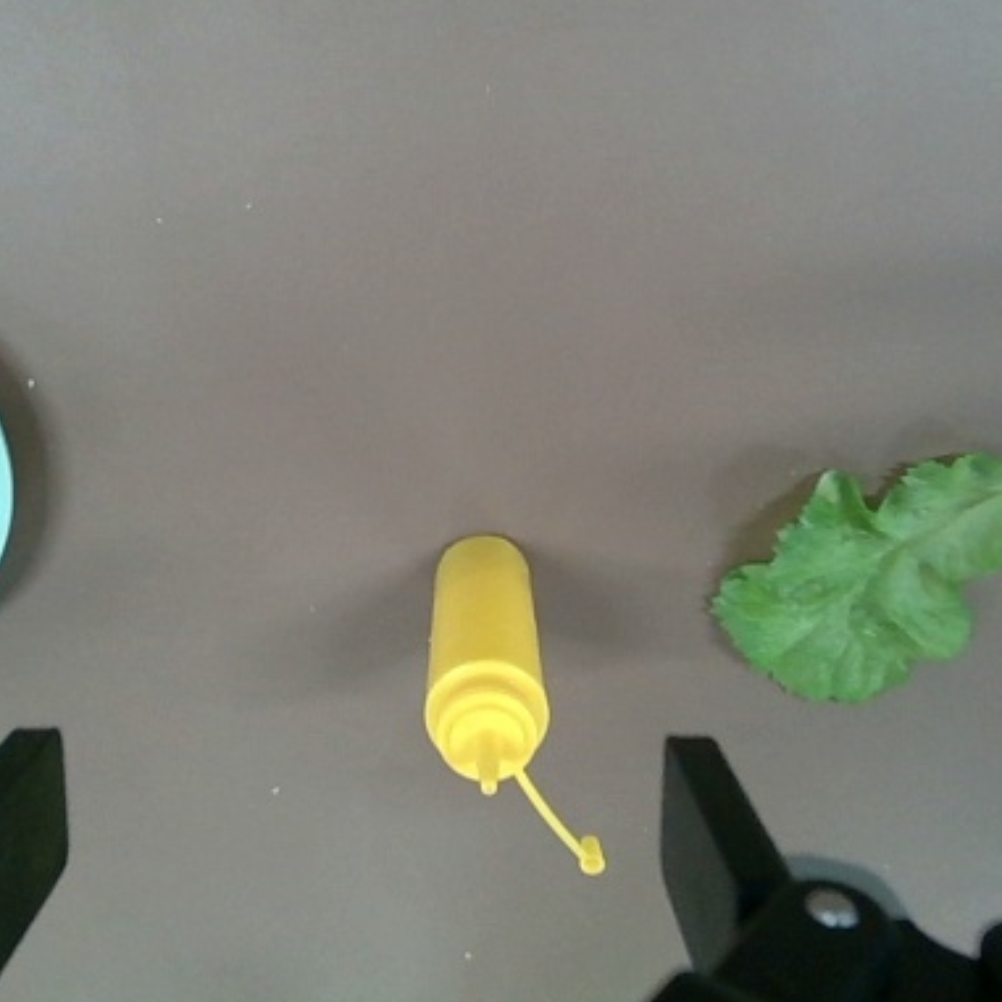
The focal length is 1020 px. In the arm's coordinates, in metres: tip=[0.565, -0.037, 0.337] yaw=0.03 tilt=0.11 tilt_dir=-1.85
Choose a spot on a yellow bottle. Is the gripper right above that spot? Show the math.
Yellow bottle: pixel (490, 711)
Going straight down, the gripper lands at: (433, 358)
Error right in the image ≈ 0.023 m
Error up in the image ≈ -0.105 m
Image right, in the arm's axes = (cos(yaw), sin(yaw)) = (cos(0.03), sin(0.03)) = (1.000, 0.030)
Image up, in the arm's axes = (-sin(yaw), cos(yaw)) = (-0.030, 1.000)
Move = error right × image right + error up × image up = 0.023 × (1.000, 0.030) + (-0.105) × (-0.030, 1.000) = (0.026, -0.104) m
New position = tip + move = (0.565, -0.037) + (0.026, -0.104) = (0.591, -0.141) m
Length of the move = √(0.026² + (-0.104)²) = 0.107 m
Lined up (within 0.02 m)? 0.107 ≥ 0.02, so no
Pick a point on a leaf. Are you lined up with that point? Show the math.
Leaf: pixel (858, 595)
Going straight down, the gripper lands at: (433, 358)
Error right in the image ≈ 0.210 m
Error up in the image ≈ -0.122 m
Image right, in the arm's axes = (cos(yaw), sin(yaw)) = (cos(0.03), sin(0.03)) = (1.000, 0.030)
Image up, in the arm's axes = (-sin(yaw), cos(yaw)) = (-0.030, 1.000)
Move = error right × image right + error up × image up = 0.210 × (1.000, 0.030) + (-0.122) × (-0.030, 1.000) = (0.214, -0.116) m
New position = tip + move = (0.565, -0.037) + (0.214, -0.116) = (0.779, -0.153) m
Length of the move = √(0.214² + (-0.116)²) = 0.243 m
Lined up (within 0.02 m)? 0.243 ≥ 0.02, so no
